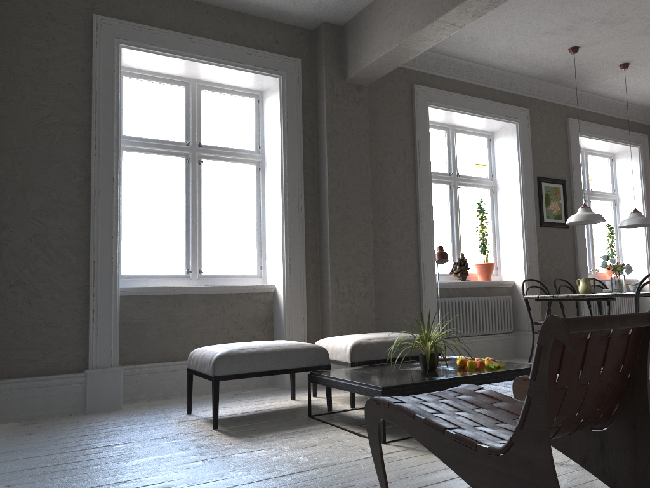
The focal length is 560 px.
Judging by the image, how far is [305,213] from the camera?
5.11 metres

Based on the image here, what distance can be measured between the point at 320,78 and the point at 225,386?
2873mm

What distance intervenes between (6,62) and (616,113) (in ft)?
23.8

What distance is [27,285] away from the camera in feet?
12.8

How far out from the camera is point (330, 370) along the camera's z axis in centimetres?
375

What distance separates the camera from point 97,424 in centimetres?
365

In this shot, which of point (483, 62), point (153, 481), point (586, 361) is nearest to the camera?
point (586, 361)

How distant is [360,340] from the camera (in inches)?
160

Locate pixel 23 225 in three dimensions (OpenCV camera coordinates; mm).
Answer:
(-2277, -127, 3934)

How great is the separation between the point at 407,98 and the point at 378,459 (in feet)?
14.4

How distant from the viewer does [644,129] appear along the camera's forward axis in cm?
817

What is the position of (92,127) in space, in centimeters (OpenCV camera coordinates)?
(-192, -87, 420)

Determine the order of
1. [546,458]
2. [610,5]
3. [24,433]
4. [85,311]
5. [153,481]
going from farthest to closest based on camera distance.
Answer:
[610,5] > [85,311] > [24,433] > [153,481] > [546,458]

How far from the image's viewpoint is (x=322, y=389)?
4.74 m

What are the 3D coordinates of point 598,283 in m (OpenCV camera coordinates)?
(3.36, 0.52, 7.56)

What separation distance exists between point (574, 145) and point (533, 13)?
2.57 metres

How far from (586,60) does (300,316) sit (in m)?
4.27

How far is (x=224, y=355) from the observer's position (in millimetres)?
3498

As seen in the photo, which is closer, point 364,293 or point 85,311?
point 85,311

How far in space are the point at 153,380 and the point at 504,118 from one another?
473cm

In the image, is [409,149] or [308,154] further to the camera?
[409,149]

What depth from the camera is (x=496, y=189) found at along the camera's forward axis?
22.8ft

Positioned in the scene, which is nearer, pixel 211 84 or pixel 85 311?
pixel 85 311
